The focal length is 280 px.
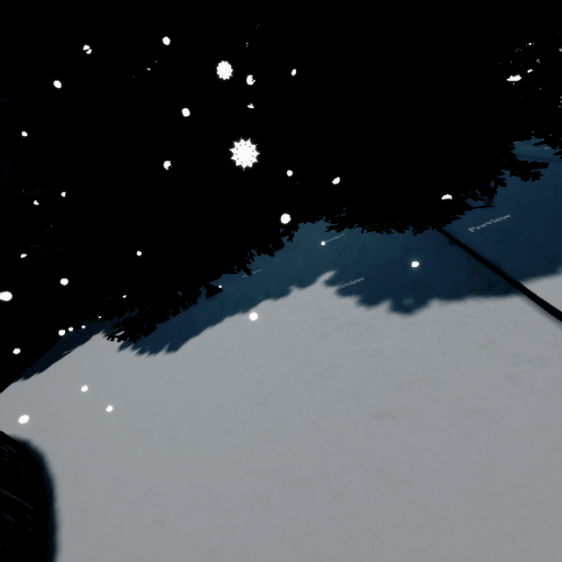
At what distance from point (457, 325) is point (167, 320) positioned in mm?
7368

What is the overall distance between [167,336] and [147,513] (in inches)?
175

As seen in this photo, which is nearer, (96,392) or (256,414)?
(256,414)

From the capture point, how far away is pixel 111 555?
3.11 meters

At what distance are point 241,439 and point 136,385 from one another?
11.4 feet

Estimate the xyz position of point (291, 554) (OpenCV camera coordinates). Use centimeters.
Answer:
(9, 233, 240)

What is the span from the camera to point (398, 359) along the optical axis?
3.54 meters

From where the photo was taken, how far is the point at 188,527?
9.80 ft

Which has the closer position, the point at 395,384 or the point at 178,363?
the point at 395,384

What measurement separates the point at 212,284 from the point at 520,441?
8.19m

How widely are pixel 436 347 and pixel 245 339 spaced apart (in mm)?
3357

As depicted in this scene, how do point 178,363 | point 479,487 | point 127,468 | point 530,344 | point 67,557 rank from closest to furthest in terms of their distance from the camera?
point 479,487
point 530,344
point 67,557
point 127,468
point 178,363

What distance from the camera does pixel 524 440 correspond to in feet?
7.59

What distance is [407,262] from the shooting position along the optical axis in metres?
5.16

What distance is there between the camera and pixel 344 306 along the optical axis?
4914 mm

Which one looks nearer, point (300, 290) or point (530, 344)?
point (530, 344)

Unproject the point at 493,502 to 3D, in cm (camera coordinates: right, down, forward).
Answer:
(159, 166, 211)

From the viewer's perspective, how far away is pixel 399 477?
250 cm

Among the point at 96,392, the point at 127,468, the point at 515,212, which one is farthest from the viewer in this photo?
the point at 96,392

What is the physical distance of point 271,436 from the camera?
3.44m

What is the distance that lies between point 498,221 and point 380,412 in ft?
12.7

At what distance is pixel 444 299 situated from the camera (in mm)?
3992

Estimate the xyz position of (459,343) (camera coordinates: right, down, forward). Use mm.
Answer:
(2110, 741, 3318)
